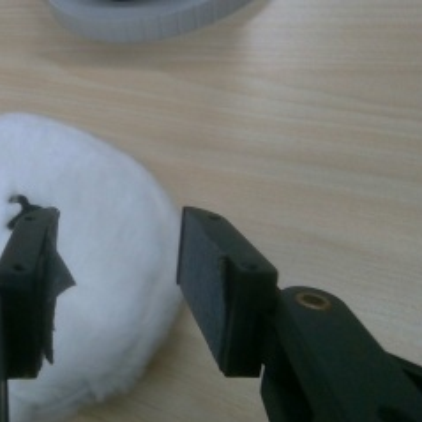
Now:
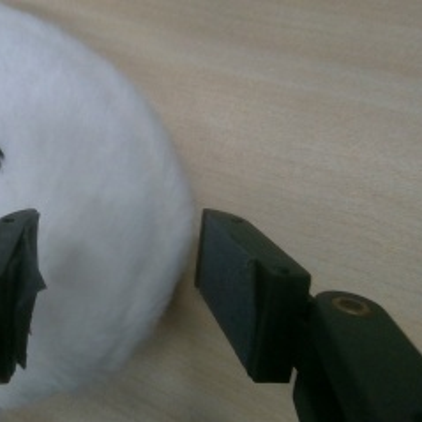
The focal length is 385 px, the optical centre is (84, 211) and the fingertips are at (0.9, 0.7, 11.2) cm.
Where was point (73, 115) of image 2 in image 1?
[103, 180]
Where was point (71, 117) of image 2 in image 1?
[101, 181]
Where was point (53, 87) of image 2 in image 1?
[89, 162]
